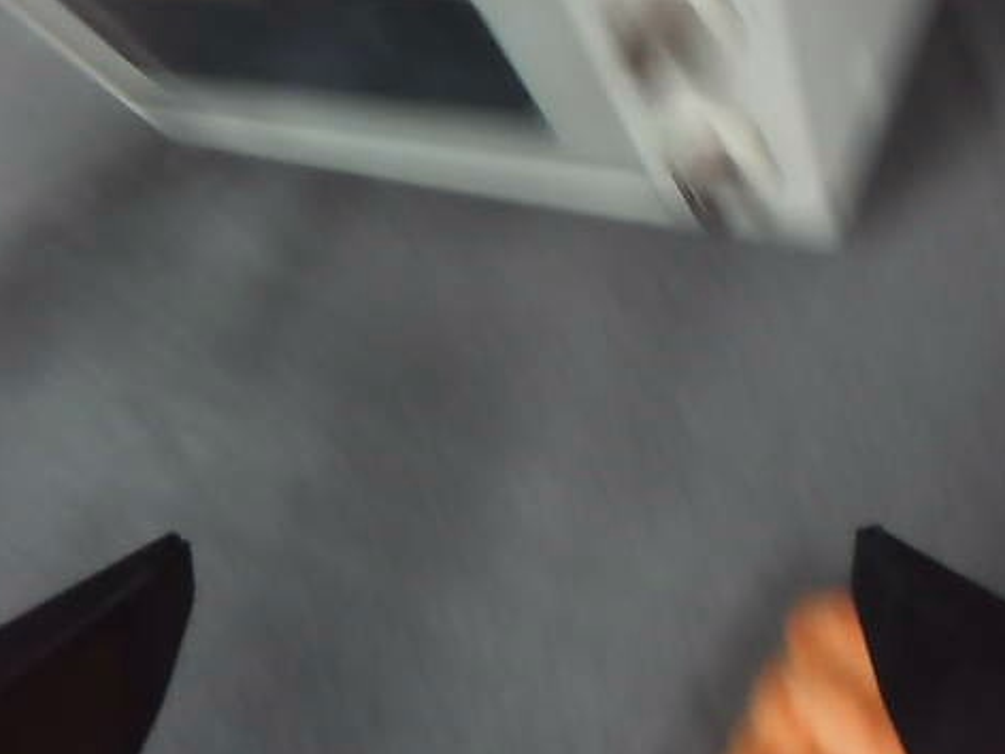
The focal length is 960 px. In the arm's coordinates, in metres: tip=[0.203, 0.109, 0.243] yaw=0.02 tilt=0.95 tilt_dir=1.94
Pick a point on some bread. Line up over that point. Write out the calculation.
Bread: at (812, 744)
Where the gripper would land: (795, 725)
Offset right in the image ≈ 0.004 m
Offset up in the image ≈ -0.005 m
Image right, in the arm's axes = (cos(yaw), sin(yaw)) = (cos(0.02), sin(0.02)) = (1.000, 0.020)
Image up, in the arm's axes = (-sin(yaw), cos(yaw)) = (-0.020, 1.000)
Move = offset right × image right + offset up × image up = 0.004 × (1.000, 0.020) + (-0.005) × (-0.020, 1.000) = (0.004, -0.005) m
New position = tip + move = (0.203, 0.109) + (0.004, -0.005) = (0.207, 0.104) m
Distance to move = √(0.004² + (-0.005)²) = 0.006 m
Lined up before the move (within 0.02 m)? 0.006 < 0.02, so yes
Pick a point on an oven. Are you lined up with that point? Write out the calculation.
Oven: at (463, 15)
Where the gripper would land: (795, 725)
Offset right in the image ≈ -0.057 m
Offset up in the image ≈ 0.195 m
Image right, in the arm's axes = (cos(yaw), sin(yaw)) = (cos(0.02), sin(0.02)) = (1.000, 0.020)
Image up, in the arm's axes = (-sin(yaw), cos(yaw)) = (-0.020, 1.000)
Move = offset right × image right + offset up × image up = -0.057 × (1.000, 0.020) + 0.195 × (-0.020, 1.000) = (-0.061, 0.194) m
New position = tip + move = (0.203, 0.109) + (-0.061, 0.194) = (0.142, 0.303) m
Distance to move = √((-0.061)² + 0.194²) = 0.203 m
Lined up (within 0.02 m)? 0.203 ≥ 0.02, so no
